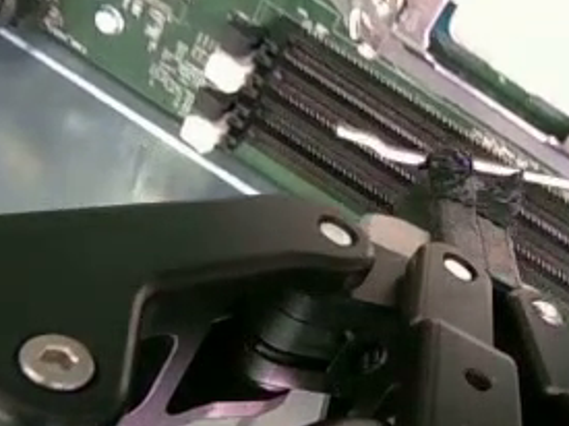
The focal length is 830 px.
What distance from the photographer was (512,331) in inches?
4.53

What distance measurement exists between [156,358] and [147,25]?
0.152 meters

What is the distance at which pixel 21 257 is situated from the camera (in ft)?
0.274

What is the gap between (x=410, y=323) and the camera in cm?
10.1

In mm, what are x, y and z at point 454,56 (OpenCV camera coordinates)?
(40, -36, 191)

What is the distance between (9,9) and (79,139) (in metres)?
0.039

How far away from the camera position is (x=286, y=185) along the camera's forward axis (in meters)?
0.237

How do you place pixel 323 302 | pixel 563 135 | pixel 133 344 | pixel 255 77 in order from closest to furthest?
pixel 133 344 < pixel 323 302 < pixel 563 135 < pixel 255 77

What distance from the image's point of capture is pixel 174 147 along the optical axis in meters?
0.238

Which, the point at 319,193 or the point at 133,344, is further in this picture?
the point at 319,193

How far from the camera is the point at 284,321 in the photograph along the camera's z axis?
10.7 cm

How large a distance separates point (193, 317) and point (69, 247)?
1.7 cm

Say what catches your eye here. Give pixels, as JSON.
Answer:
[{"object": "thin wire locking lever", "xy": [547, 180]}]

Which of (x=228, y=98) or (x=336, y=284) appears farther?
(x=228, y=98)

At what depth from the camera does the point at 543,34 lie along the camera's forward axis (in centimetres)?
17.8

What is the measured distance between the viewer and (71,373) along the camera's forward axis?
0.073 metres

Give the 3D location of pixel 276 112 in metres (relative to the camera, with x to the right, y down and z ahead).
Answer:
(-0.002, -0.027, 0.225)
